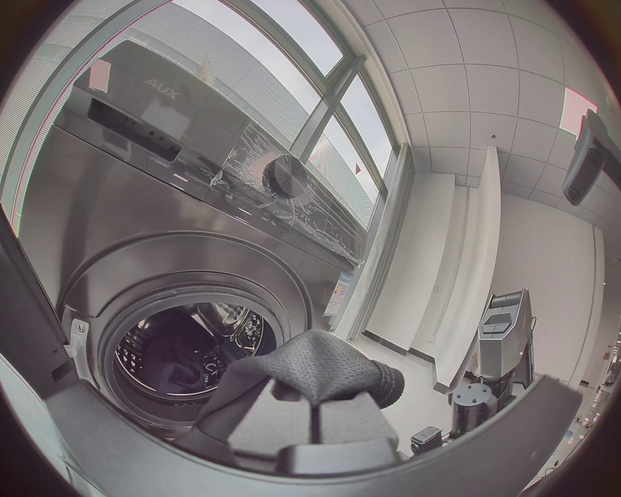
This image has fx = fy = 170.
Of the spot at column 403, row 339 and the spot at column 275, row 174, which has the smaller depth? The spot at column 275, row 174
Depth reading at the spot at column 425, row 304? 194 cm
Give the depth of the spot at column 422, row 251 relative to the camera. 217 cm
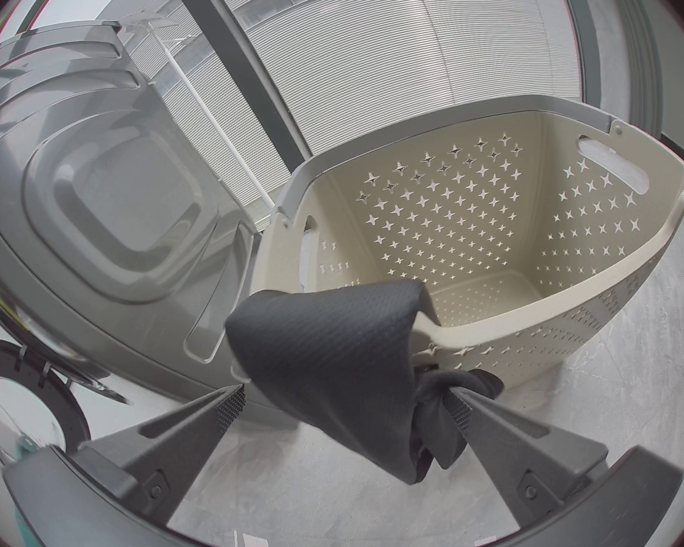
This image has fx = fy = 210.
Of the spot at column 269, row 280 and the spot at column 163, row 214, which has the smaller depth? The spot at column 269, row 280
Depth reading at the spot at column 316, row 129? 64 cm
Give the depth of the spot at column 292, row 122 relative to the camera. 58 cm
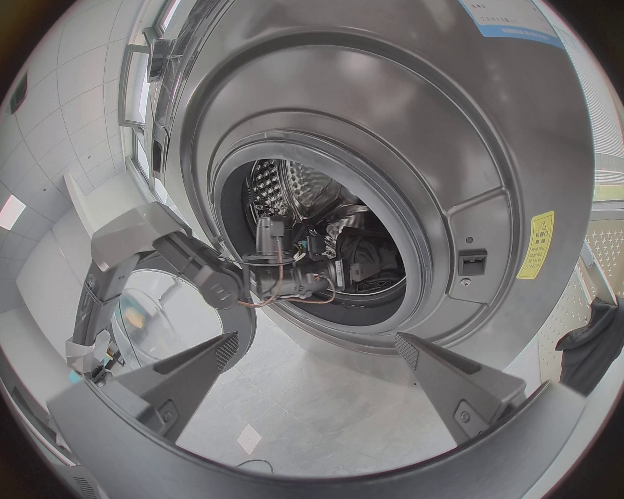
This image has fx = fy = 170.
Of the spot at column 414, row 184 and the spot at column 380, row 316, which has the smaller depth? The spot at column 414, row 184
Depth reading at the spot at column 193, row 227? 36 cm
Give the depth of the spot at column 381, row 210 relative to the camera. 11 cm
